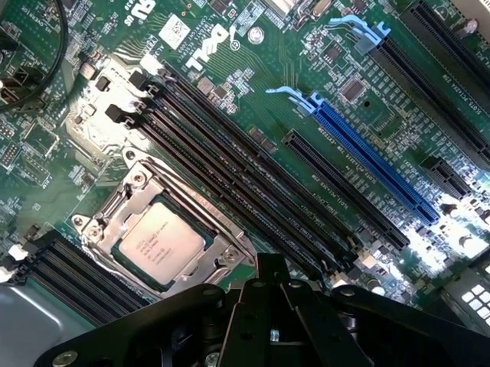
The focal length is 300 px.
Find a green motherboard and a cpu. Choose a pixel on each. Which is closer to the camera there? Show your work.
Green motherboard: pixel (306, 69), depth ≈ 15.3 cm
Cpu: pixel (162, 245), depth ≈ 17.6 cm
Compare the depths: 15.3 < 17.6
Answer: green motherboard
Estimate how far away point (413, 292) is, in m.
0.182
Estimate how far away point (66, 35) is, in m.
0.147
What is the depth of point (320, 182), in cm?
16.8
